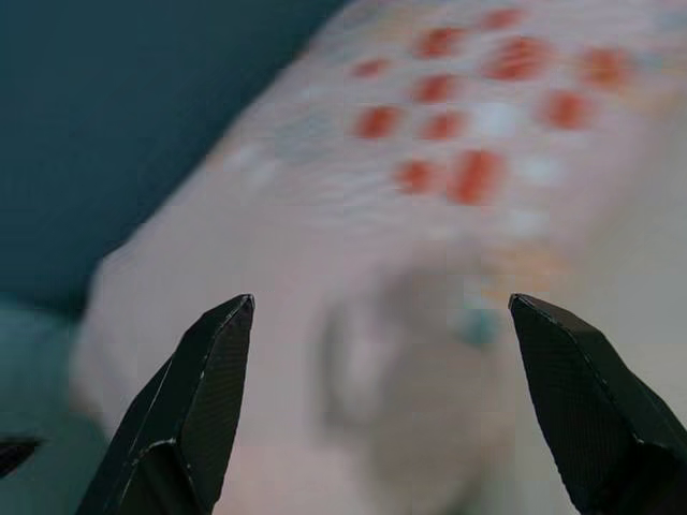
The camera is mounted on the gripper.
### If I'm looking through this camera, how far away is the surface at (363, 92) in m? No need to be exact. Number only.
0.33

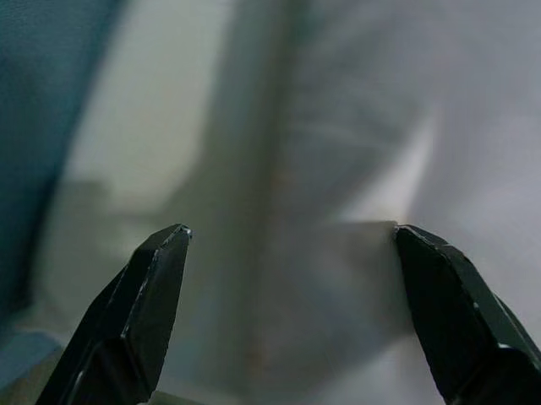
### If I'm looking through this camera, how far away is the surface at (319, 305) in m? No need to be exact. Number only.
0.11

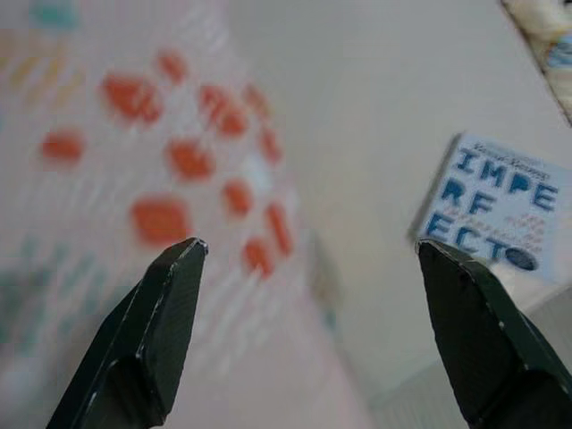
### If I'm looking through this camera, how far away is the surface at (95, 206) in m? No need to be exact. Number only.
0.17

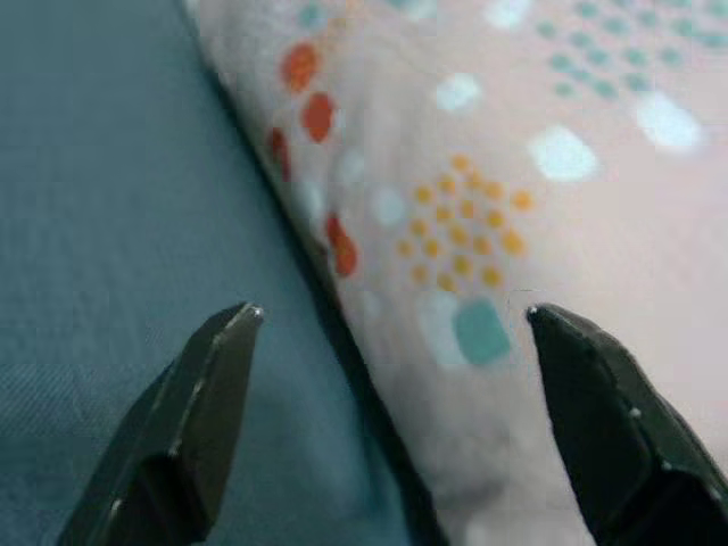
### If I'm looking through this camera, how far away is the surface at (391, 328) in m? No need to be exact. Number only.
0.21

